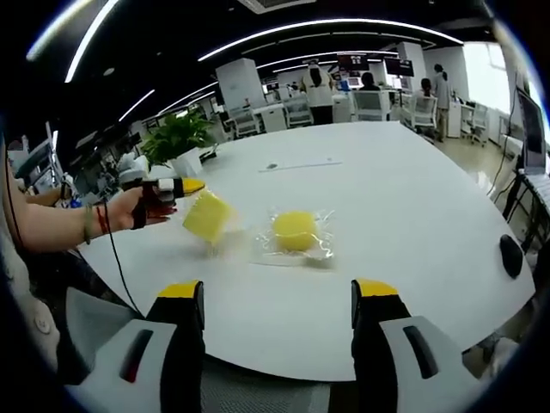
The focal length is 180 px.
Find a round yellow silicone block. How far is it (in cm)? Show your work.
Location: (295, 228)
Endpoints: (273, 231), (316, 231)
Size in pixels = 316 - 273 = 43 px
True size ≈ 7.7 cm
Depth = focal length · true size / size in pixels = 180 · 7.7 / 43 = 32.2 cm
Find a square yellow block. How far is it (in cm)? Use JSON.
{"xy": [207, 218], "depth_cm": 34.7}
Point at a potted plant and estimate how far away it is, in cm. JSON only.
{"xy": [173, 142], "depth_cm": 65.7}
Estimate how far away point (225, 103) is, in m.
5.06
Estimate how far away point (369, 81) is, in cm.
207.1
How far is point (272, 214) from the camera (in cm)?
42.8
